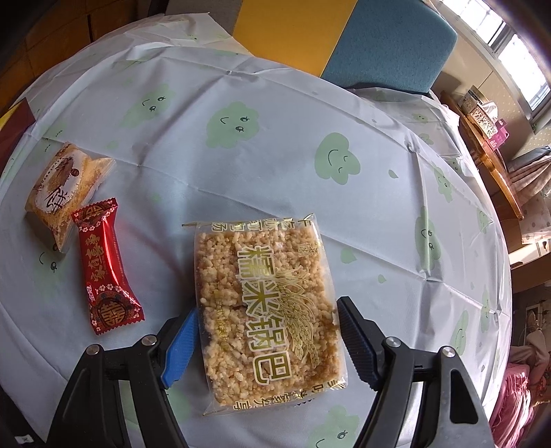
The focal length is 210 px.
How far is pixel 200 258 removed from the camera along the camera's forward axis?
10.9cm

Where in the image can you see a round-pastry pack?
(63,185)

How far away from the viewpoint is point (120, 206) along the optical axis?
0.391 ft

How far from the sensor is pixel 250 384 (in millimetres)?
86

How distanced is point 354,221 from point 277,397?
0.440 ft

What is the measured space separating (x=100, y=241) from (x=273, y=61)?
0.31 meters

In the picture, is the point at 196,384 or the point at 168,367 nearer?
the point at 168,367

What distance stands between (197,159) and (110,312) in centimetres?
12.1

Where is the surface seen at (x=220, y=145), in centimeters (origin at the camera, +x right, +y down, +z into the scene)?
(-4.0, -7.6, 15.4)

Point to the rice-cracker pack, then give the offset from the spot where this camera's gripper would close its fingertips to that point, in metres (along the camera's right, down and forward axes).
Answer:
[264,303], offset (-0.004, -0.005, -0.027)

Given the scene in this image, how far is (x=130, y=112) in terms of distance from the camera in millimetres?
146

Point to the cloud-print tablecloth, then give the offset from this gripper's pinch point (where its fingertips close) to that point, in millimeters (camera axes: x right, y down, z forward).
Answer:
(276, 86), offset (5, -215, 68)

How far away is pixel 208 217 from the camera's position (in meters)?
0.13

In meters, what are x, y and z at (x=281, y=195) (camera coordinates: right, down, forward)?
(0.008, -0.033, 0.151)

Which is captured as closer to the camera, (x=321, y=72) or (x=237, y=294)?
(x=237, y=294)

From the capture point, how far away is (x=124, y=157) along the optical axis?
0.431 feet

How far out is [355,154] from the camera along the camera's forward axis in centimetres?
18.5

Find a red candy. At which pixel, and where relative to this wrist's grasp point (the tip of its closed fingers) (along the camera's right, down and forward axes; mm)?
(102, 262), offset (-96, -24, -37)

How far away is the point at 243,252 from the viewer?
0.11 m

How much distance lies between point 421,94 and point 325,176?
0.76m

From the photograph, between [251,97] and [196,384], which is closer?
[196,384]
